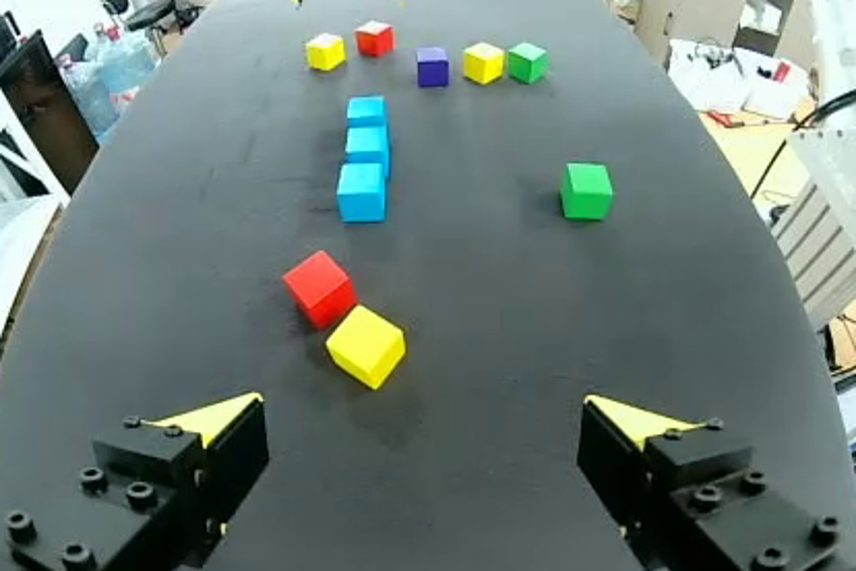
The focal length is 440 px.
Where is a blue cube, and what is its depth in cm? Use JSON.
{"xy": [362, 187], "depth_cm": 30.1}
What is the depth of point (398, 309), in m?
0.276
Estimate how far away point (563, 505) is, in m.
0.195
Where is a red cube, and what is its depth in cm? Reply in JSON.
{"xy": [321, 286], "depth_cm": 25.5}
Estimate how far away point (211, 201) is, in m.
0.340
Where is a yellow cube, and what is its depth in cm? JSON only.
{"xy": [367, 346], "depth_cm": 22.9}
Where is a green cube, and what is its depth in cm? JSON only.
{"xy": [588, 187], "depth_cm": 29.5}
